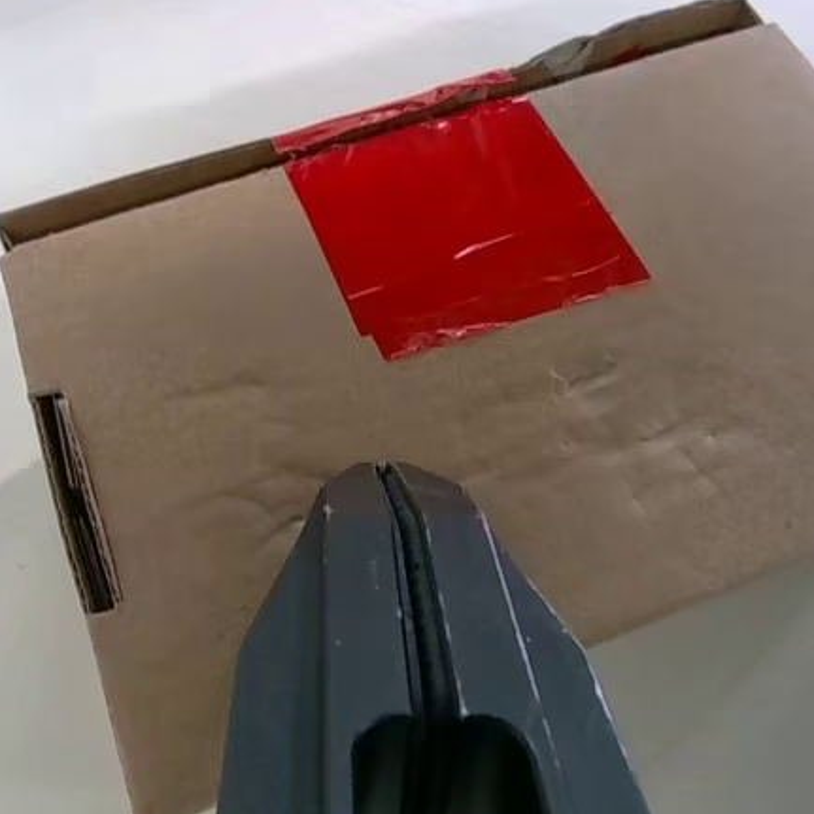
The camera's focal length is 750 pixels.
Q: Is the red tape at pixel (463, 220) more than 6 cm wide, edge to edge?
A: No
